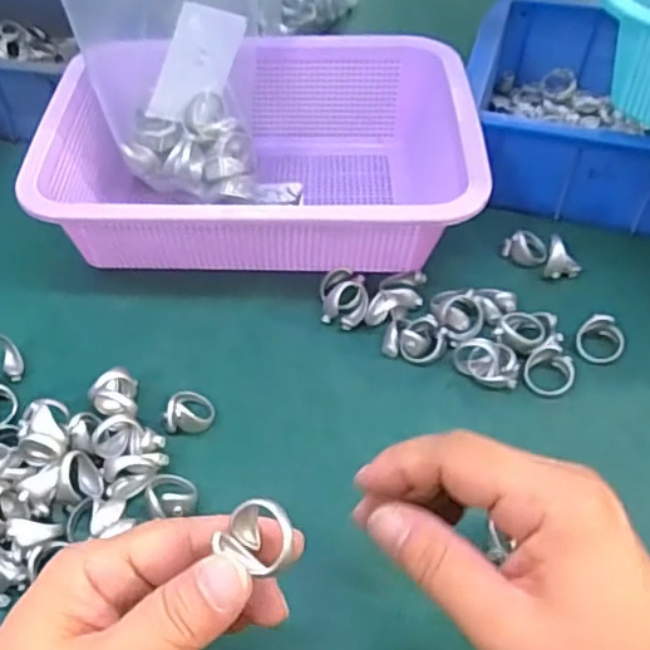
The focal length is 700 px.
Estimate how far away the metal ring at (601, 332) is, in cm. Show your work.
Edges: (574, 339), (626, 339)
Real size: about 2.8 cm
Size in the image = 626 - 574 = 52 px
Distance from the camera = focal length * real size / size in the image = 700 * 2.8 / 52 = 37.7 cm
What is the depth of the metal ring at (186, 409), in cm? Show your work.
Edges: (163, 413), (216, 413)
Real size: about 2.8 cm
Size in the image = 216 - 163 = 53 px
Distance from the camera = focal length * real size / size in the image = 700 * 2.8 / 53 = 37.0 cm
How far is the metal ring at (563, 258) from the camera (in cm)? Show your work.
Edges: (554, 234), (554, 280)
Real size: about 2.8 cm
Size in the image = 280 - 234 = 46 px
Distance from the camera = focal length * real size / size in the image = 700 * 2.8 / 46 = 42.6 cm
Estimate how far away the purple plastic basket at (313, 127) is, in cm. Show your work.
Edges: (21, 166), (491, 166)
Real size: about 30.7 cm
Size in the image = 491 - 21 = 470 px
Distance from the camera = focal length * real size / size in the image = 700 * 30.7 / 470 = 45.7 cm
